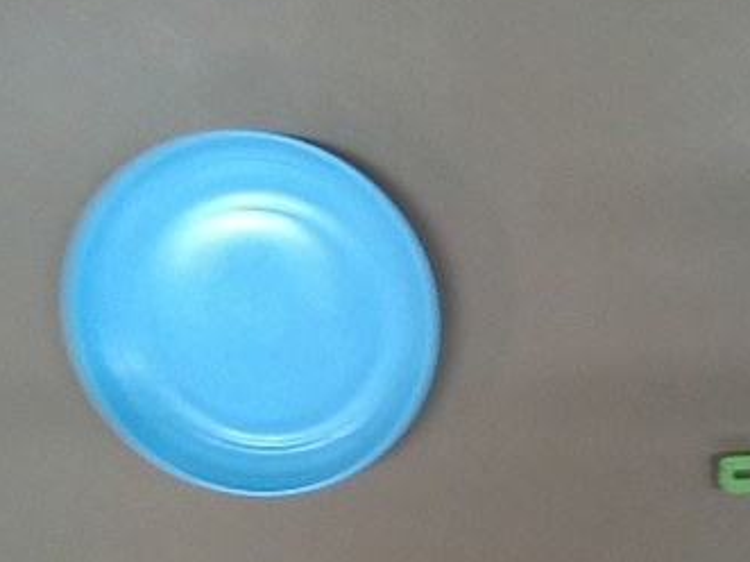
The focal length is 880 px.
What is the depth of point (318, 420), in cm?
50.7
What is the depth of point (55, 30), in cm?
45.3
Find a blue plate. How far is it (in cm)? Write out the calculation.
Pixel: (254, 311)
Endpoints: (62, 312), (440, 312)
Apparent size = 440 − 62 = 378 px
Physical size ≈ 20.3 cm
Depth = focal length × physical size ÷ apparent size = 880 × 20.3 ÷ 378 = 47.3 cm
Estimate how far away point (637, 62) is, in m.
0.454
